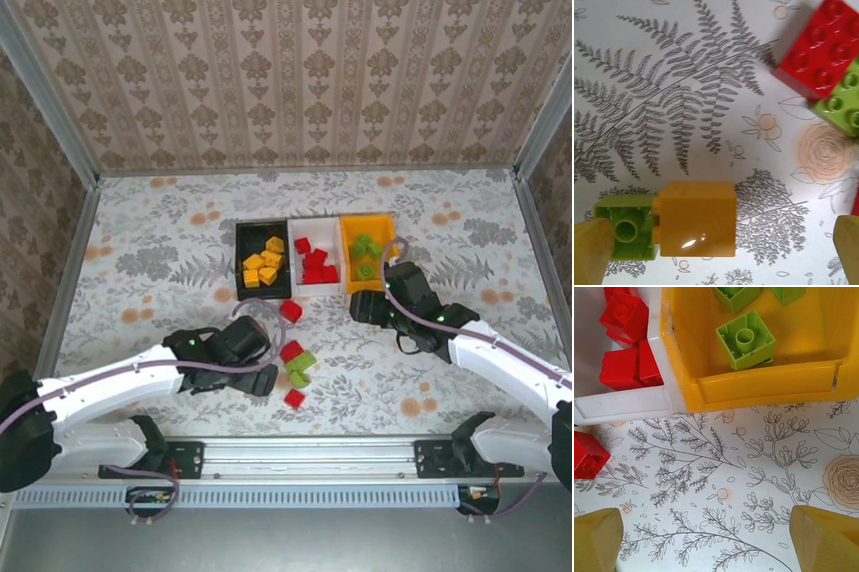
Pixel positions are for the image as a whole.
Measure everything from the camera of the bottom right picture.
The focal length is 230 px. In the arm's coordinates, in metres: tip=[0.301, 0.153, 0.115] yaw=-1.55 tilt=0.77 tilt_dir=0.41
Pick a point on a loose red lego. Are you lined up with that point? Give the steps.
Loose red lego: pixel (579, 454)
Spot straight below the gripper: (749, 503)
Gap right in the image ~ -0.148 m
Gap up in the image ~ 0.045 m
Image right, in the arm's axes = (cos(yaw), sin(yaw)) = (cos(-1.55), sin(-1.55)) = (0.021, -1.000)
Image up, in the arm's axes = (-sin(yaw), cos(yaw)) = (1.000, 0.021)
Move = gap right * image right + gap up * image up = -0.148 * (0.021, -1.000) + 0.045 * (1.000, 0.021) = (0.042, 0.149) m
Goal = tip + move = (0.301, 0.153) + (0.042, 0.149) = (0.343, 0.302) m
Length of the move = sqrt(0.042**2 + 0.149**2) = 0.155 m
Lined up (within 0.02 m)? 0.155 >= 0.02, so no
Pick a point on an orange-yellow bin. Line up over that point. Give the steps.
Orange-yellow bin: pixel (767, 382)
Spot straight below the gripper: (749, 503)
Gap right in the image ~ 0.026 m
Gap up in the image ~ 0.080 m
Image right, in the arm's axes = (cos(yaw), sin(yaw)) = (cos(-1.55), sin(-1.55)) = (0.021, -1.000)
Image up, in the arm's axes = (-sin(yaw), cos(yaw)) = (1.000, 0.021)
Move = gap right * image right + gap up * image up = 0.026 * (0.021, -1.000) + 0.080 * (1.000, 0.021) = (0.081, -0.024) m
Goal = tip + move = (0.301, 0.153) + (0.081, -0.024) = (0.382, 0.129) m
Length of the move = sqrt(0.081**2 + (-0.024)**2) = 0.084 m
Lined up already (within 0.02 m)? 0.084 >= 0.02, so no
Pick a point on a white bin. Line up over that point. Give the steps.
White bin: pixel (600, 406)
Spot straight below the gripper: (749, 503)
Gap right in the image ~ -0.118 m
Gap up in the image ~ 0.085 m
Image right, in the arm's axes = (cos(yaw), sin(yaw)) = (cos(-1.55), sin(-1.55)) = (0.021, -1.000)
Image up, in the arm's axes = (-sin(yaw), cos(yaw)) = (1.000, 0.021)
Move = gap right * image right + gap up * image up = -0.118 * (0.021, -1.000) + 0.085 * (1.000, 0.021) = (0.083, 0.120) m
Goal = tip + move = (0.301, 0.153) + (0.083, 0.120) = (0.384, 0.273) m
Length of the move = sqrt(0.083**2 + 0.120**2) = 0.146 m
Lined up already (within 0.02 m)? 0.146 >= 0.02, so no
